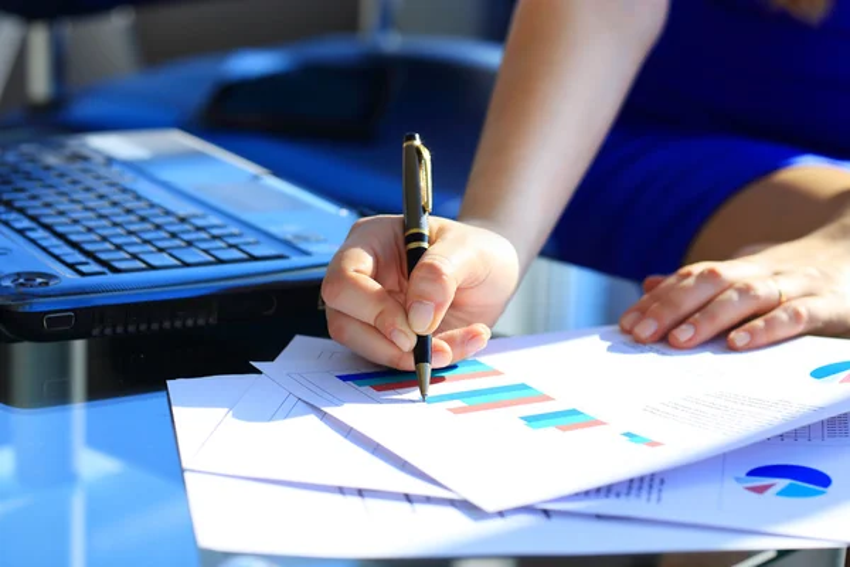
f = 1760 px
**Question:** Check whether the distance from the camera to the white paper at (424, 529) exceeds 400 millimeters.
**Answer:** Yes

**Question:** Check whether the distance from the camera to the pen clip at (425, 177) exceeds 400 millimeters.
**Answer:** Yes

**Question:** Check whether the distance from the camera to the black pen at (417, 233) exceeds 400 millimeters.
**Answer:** Yes

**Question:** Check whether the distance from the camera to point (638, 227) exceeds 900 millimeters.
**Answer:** Yes

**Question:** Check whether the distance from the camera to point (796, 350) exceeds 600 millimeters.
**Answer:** Yes

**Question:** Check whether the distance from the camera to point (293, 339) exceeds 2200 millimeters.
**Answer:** No

